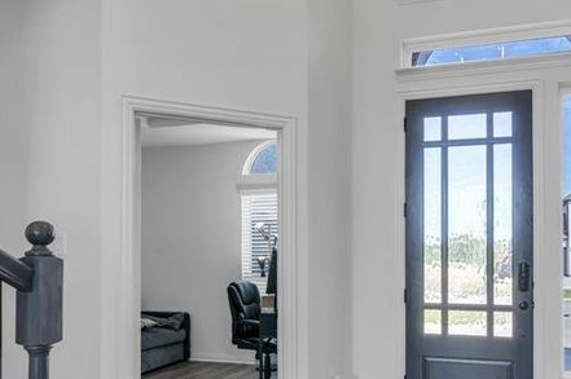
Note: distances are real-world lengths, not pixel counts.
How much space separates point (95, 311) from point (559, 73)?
125 inches

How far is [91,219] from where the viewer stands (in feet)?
9.83

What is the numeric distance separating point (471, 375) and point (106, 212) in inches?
101

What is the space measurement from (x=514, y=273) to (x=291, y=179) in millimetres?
1654

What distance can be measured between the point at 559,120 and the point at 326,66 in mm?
1589

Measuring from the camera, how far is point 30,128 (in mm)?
3167

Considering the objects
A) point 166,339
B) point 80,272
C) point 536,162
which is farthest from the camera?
point 166,339

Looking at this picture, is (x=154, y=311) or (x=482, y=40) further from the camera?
(x=154, y=311)

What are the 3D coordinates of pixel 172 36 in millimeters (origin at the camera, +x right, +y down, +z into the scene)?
(-571, -791, 3192)

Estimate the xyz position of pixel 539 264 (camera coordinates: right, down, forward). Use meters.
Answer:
(1.70, 0.50, 3.54)

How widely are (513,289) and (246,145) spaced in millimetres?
4029

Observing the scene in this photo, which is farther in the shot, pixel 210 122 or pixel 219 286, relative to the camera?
pixel 219 286

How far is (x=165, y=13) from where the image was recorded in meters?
3.19

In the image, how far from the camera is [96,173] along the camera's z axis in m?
3.01

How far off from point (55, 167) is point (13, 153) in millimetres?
271

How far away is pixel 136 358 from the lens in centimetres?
301

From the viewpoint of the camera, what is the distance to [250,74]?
3356 millimetres

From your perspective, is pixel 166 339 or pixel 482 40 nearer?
pixel 482 40

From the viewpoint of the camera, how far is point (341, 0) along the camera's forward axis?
4.05 metres

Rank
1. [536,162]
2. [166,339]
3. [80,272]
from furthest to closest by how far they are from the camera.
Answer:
[166,339] > [536,162] > [80,272]

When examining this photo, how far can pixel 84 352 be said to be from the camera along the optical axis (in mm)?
2914

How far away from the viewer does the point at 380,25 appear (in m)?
4.19

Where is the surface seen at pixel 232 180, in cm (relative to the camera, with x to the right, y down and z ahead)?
(-60, -9, 694)
